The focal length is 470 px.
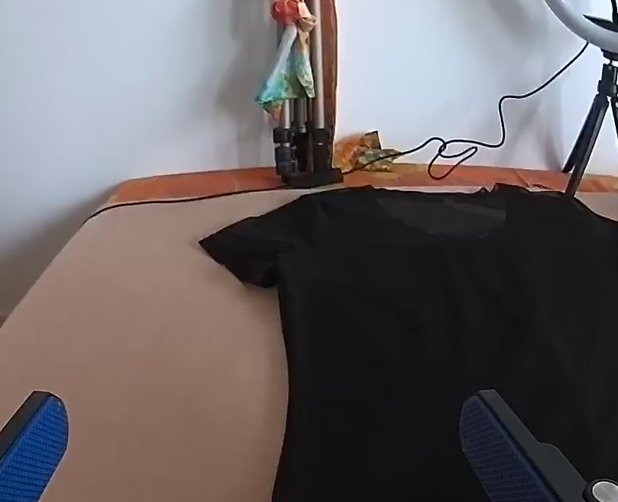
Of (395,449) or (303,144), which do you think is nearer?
(395,449)

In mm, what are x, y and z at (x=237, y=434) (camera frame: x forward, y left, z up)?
(300, 47, -126)

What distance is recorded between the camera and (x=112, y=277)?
0.474 meters

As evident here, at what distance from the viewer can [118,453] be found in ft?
0.925

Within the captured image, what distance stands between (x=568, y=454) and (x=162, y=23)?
714 mm

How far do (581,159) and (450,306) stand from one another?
1.229ft

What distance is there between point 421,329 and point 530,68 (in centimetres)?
50.2

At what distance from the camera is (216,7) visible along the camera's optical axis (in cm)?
60.7

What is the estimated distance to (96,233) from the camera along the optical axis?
0.564m

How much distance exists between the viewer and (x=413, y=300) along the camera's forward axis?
410mm

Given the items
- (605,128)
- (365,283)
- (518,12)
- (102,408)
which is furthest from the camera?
(605,128)

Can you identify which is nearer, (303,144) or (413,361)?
(413,361)

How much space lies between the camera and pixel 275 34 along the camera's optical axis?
62.9 cm

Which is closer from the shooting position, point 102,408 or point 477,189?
point 102,408

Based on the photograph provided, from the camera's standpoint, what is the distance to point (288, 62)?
0.579m

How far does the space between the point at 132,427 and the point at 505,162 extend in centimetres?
67.1

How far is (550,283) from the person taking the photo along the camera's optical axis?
0.421 meters

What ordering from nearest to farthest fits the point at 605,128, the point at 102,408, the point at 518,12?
the point at 102,408
the point at 518,12
the point at 605,128

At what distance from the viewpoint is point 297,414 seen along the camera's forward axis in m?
0.307

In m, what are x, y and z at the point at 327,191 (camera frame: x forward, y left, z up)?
(0.617, -0.025, 0.079)

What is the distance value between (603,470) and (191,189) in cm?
62.5

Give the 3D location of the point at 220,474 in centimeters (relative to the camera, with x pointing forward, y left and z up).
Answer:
(27.1, 5.5, -14.3)

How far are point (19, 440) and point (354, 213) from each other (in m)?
0.504
